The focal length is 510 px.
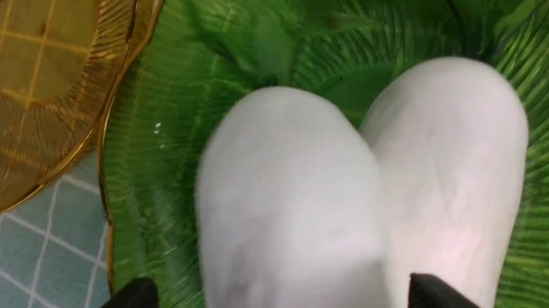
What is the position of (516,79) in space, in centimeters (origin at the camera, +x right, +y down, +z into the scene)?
(8.9, -2.7, 19.4)

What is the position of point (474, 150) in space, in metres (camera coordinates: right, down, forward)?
(0.059, -0.001, 0.154)

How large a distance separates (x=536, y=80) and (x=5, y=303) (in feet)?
1.094

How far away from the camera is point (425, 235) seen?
0.154m

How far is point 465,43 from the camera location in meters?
0.203

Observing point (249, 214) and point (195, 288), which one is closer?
point (249, 214)

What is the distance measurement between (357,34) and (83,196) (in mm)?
188

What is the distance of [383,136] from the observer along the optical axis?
16.8 centimetres

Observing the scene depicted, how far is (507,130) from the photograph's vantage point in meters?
0.155

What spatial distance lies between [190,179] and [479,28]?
0.145 m

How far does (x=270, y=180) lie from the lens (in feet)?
0.468

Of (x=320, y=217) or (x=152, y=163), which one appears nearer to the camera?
(x=320, y=217)

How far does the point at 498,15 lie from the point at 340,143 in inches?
3.51

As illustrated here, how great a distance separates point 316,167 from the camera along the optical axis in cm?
14.3

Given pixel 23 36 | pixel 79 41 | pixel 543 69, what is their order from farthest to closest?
pixel 23 36 > pixel 79 41 > pixel 543 69

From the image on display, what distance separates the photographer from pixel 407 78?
0.570ft

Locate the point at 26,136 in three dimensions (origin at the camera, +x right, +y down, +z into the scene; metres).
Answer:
(-0.164, -0.012, 0.340)

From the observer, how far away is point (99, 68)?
0.309m

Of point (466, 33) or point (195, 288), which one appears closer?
point (466, 33)

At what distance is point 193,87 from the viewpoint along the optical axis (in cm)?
24.9

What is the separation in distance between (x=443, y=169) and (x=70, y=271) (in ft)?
0.788

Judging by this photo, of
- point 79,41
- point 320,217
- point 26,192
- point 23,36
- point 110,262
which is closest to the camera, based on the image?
point 320,217

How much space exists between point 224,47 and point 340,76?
0.182 ft
